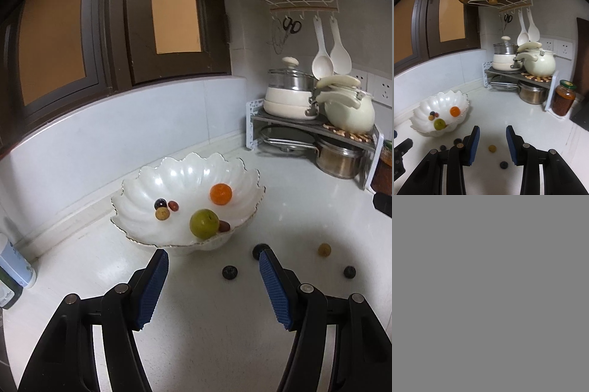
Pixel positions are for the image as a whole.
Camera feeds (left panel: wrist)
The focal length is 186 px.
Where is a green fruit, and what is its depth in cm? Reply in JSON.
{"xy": [204, 224], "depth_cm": 28.5}
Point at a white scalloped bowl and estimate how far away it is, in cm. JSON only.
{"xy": [143, 193], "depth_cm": 39.0}
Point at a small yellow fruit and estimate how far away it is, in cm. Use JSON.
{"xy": [324, 249], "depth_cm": 25.5}
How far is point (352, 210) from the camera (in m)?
0.339
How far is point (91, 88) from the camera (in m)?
0.347
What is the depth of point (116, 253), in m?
0.303
